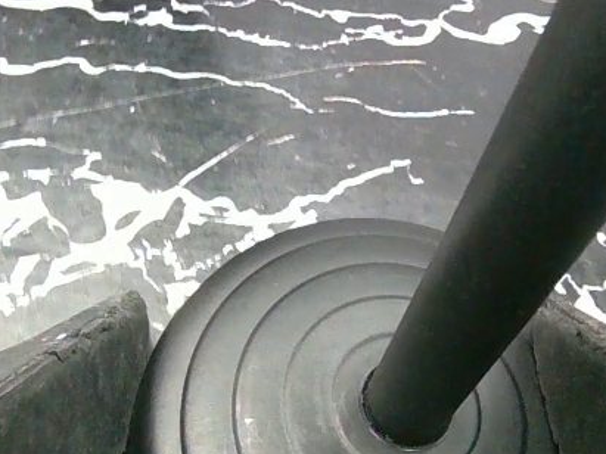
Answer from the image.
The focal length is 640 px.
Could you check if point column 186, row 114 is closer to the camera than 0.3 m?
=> yes
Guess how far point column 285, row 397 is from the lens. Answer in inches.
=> Its depth is about 4.6 in.
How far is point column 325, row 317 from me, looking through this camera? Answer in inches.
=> Roughly 5.0 in.
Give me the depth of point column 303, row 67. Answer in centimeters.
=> That's 23.0 cm.
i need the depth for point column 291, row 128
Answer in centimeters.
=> 21.0 cm from the camera.
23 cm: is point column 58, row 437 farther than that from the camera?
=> no
